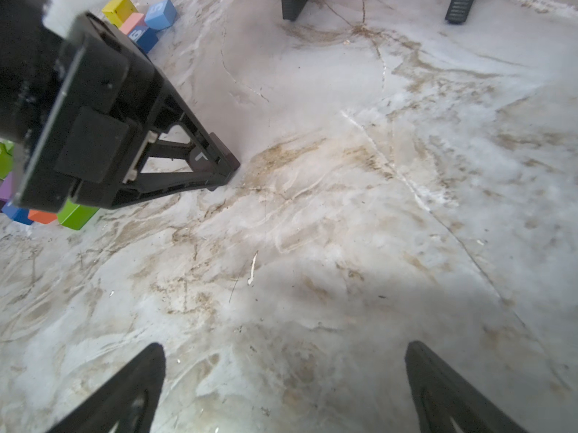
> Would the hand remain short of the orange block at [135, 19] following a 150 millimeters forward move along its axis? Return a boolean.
true
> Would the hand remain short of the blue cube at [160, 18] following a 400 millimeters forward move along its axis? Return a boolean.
false
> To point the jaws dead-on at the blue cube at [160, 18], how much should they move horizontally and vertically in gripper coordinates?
left by 15.5 centimeters, then up by 15.3 centimeters
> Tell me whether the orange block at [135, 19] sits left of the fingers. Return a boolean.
true
